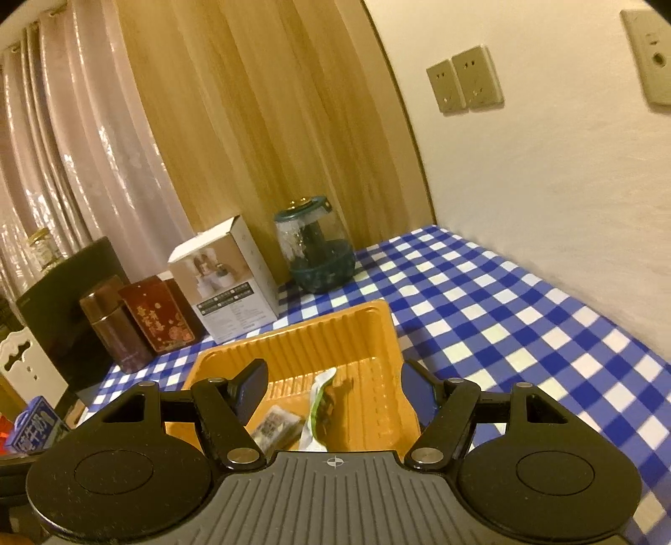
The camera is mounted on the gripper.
Relative to the camera, point (480, 138) sits at a depth of 0.398 m.
The vector from point (480, 138) to point (296, 55) has a length of 0.385 m.
The straight-line distance between point (175, 338) and point (555, 313) is 0.646 m.
The distance of point (246, 47) from point (284, 153) is about 0.244 m.
Point (246, 47) appears at a camera distance of 0.458 m.
The z-distance from the camera to point (555, 313) is 0.316 m.
